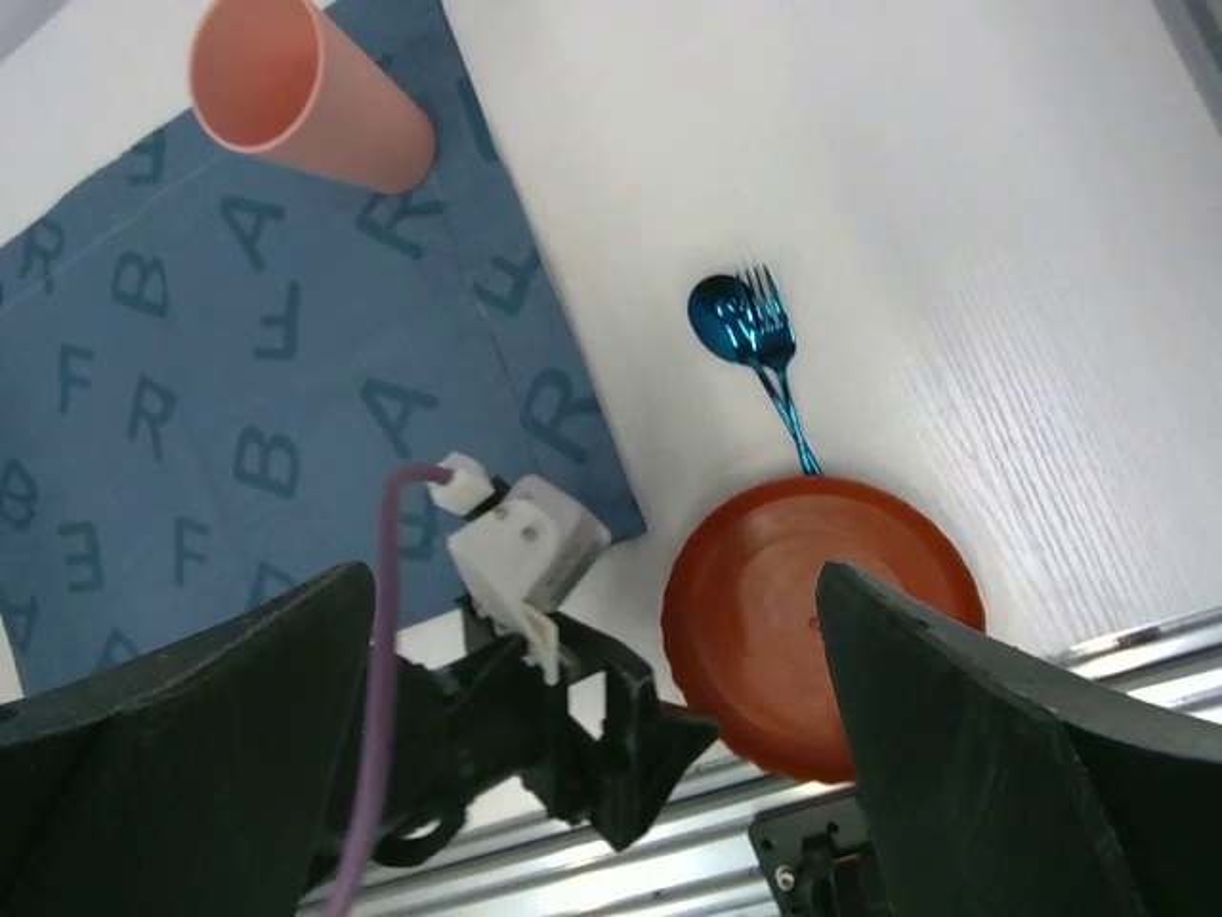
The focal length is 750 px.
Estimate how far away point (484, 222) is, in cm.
48.0
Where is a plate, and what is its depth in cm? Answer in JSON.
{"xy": [739, 616], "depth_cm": 44.4}
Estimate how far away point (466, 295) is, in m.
0.486
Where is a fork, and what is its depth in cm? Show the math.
Location: (766, 325)
Edges: (747, 268), (816, 475)
Size in pixels = √((816 − 747)² + (475 − 268)²) = 218 px
True size ≈ 12.5 cm
Distance = focal length × true size ÷ size in pixels = 750 × 12.5 ÷ 218 = 43.0 cm
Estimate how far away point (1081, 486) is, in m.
0.387
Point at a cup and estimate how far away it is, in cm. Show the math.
Location: (287, 90)
Edges: (191, 53), (428, 120)
Size in pixels = √((428 − 191)² + (120 − 53)²) = 246 px
True size ≈ 13.3 cm
Distance = focal length × true size ÷ size in pixels = 750 × 13.3 ÷ 246 = 40.5 cm
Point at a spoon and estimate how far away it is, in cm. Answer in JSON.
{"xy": [718, 304], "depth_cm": 42.0}
